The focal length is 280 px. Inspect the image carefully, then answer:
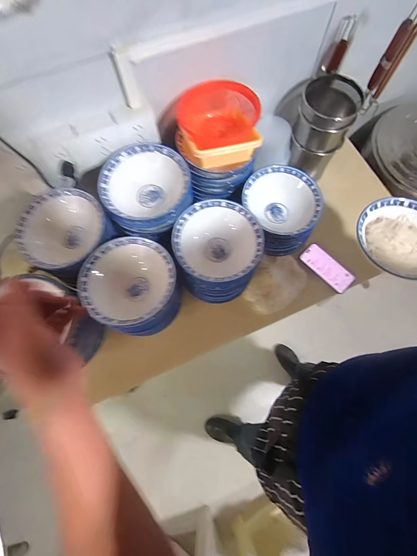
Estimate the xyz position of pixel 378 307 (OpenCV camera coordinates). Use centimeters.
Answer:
(76.5, 13.2, 124.9)

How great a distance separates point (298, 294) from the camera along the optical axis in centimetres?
78.0

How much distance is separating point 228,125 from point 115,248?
39.7 centimetres

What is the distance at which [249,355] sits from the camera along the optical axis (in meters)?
1.524

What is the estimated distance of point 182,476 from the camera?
131.5 centimetres

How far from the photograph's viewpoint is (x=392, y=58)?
637 mm

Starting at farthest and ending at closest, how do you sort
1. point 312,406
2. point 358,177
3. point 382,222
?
point 358,177
point 382,222
point 312,406

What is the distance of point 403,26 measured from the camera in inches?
24.12

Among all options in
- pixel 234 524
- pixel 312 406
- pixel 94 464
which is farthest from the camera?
pixel 234 524

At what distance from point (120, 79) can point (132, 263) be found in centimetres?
37.3

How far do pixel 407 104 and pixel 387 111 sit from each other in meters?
0.080

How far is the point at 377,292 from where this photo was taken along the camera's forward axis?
4.085 feet

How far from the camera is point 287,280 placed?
790 millimetres

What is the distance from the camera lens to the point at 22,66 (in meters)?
0.492

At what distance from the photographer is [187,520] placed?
47.62 inches

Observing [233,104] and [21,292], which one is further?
[233,104]

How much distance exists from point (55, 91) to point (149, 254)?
0.366m

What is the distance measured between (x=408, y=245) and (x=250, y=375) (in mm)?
1085

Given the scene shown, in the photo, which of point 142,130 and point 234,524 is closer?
point 142,130

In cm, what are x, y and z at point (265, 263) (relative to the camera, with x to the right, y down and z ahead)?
(16.1, -4.1, 79.0)

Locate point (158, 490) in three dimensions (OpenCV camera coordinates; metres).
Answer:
(-0.225, 0.966, 1.259)

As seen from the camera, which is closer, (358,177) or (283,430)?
(283,430)

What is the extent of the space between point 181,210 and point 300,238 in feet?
0.978
